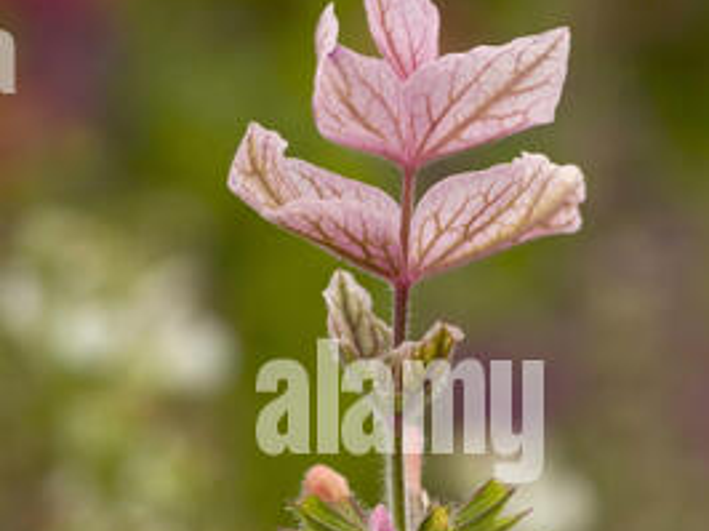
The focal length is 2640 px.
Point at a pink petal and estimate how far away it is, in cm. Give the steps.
Position in the image: (318, 204)
Opposite edges: (235, 156), (401, 254)
Size in the image = √((401 - 235)² + (254 - 156)²) = 193 px
True size ≈ 2.3 cm
Distance from the camera = focal length × true size / size in the image = 2640 × 2.3 / 193 = 31.5 cm
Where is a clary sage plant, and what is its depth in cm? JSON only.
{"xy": [414, 524], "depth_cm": 32.3}
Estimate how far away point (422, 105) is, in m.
0.32
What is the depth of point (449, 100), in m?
0.32
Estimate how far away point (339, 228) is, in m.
0.32
